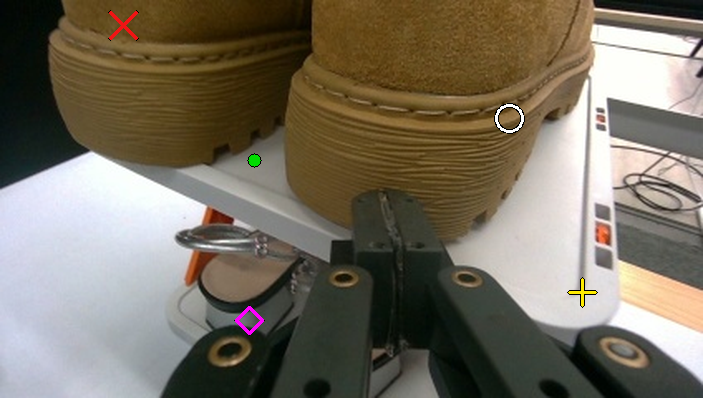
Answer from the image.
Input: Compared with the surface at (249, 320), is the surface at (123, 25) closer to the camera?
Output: yes
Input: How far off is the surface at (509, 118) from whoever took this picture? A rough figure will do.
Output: 110 millimetres
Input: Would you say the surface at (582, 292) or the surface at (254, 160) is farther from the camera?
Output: the surface at (254, 160)
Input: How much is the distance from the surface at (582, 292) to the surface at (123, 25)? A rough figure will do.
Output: 161 millimetres
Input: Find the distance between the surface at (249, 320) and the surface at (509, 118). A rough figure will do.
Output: 207 millimetres
